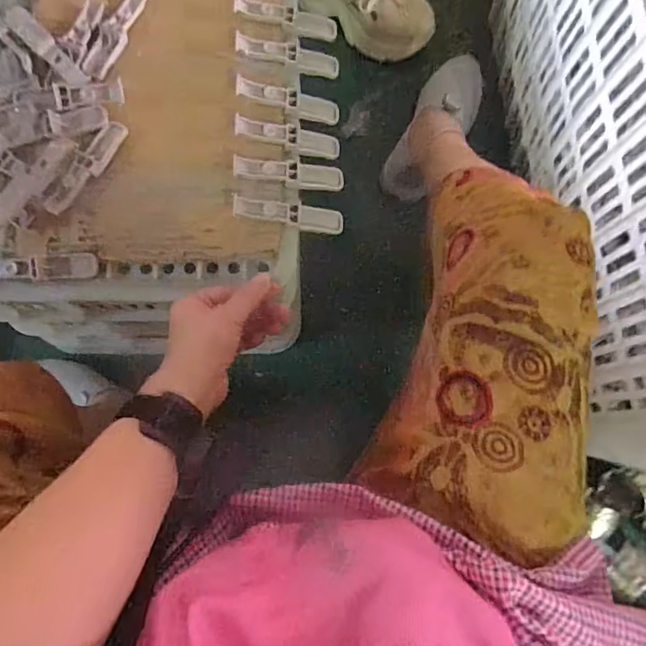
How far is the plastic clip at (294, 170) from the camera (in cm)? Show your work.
Opposite edges: (232, 163), (343, 183)
True size ≈ 9.7 cm
Apparent size = sqrt((343 - 232)^2 + (183 - 163)^2) = 113 px
Focal length ≈ 510 px
Depth = focal length * true size / apparent size = 510 * 9.7 / 113 = 43.8 cm
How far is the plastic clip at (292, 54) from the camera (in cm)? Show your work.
Opposite edges: (234, 40), (338, 68)
True size ≈ 9.9 cm
Apparent size = sqrt((338 - 234)^2 + (68 - 40)^2) = 108 px
Depth = focal length * true size / apparent size = 510 * 9.9 / 108 = 46.8 cm
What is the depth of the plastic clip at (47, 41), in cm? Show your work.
Opposite edges: (9, 10), (84, 85)
True size ≈ 9.2 cm
Apparent size = sqrt((84 - 9)^2 + (85 - 10)^2) = 106 px
Depth = focal length * true size / apparent size = 510 * 9.2 / 106 = 44.3 cm
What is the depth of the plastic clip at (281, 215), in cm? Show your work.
Opposite edges: (232, 205), (343, 225)
True size ≈ 9.7 cm
Apparent size = sqrt((343 - 232)^2 + (225 - 205)^2) = 113 px
Depth = focal length * true size / apparent size = 510 * 9.7 / 113 = 43.8 cm
